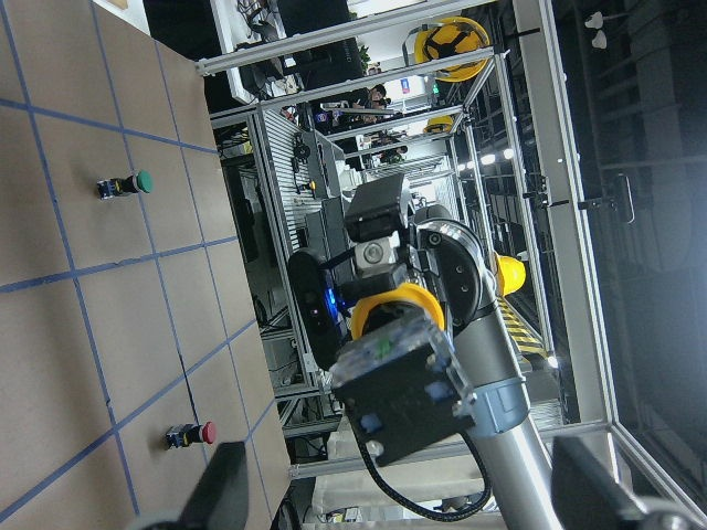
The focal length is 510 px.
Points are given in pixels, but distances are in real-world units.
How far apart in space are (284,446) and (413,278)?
1.33 m

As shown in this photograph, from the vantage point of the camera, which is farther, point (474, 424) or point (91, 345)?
point (91, 345)

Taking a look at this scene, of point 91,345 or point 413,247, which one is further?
point 91,345

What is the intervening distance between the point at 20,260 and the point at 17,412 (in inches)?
7.43

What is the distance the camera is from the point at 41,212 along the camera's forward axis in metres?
0.70

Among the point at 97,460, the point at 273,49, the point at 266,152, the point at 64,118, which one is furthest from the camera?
the point at 266,152

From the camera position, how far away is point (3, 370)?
59.2 centimetres

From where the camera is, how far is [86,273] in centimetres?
77.4

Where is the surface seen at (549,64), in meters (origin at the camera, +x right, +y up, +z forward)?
(0.550, 0.578, 1.460)

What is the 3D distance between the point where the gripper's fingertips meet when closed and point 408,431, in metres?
0.10

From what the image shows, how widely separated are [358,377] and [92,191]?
2.442 ft

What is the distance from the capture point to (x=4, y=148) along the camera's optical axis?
66.0cm

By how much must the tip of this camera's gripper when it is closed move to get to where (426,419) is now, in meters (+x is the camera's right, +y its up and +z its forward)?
(0.022, -0.017, 0.089)

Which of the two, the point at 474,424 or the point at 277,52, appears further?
the point at 277,52

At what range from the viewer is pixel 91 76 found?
886 millimetres

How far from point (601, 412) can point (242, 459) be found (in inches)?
64.94

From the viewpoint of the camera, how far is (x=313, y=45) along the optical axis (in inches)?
53.97

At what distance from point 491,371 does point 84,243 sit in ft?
2.12

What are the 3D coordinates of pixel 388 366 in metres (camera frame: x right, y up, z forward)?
(0.015, -0.046, 0.239)

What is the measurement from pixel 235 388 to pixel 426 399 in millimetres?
1072

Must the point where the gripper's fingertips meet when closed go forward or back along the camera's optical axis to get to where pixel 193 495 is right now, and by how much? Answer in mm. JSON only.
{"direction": "back", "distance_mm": 43}

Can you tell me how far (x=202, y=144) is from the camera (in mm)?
1335

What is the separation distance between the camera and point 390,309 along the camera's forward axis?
0.910 ft

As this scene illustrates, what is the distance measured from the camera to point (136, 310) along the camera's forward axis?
885 mm

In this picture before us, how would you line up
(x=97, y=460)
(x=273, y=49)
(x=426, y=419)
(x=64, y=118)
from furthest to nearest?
(x=273, y=49) > (x=64, y=118) > (x=97, y=460) > (x=426, y=419)

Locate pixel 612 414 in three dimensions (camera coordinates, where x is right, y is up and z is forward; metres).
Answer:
(0.759, -0.438, 1.518)

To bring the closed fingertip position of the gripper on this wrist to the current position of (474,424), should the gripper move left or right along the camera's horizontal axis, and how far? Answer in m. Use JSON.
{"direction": "right", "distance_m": 0.045}
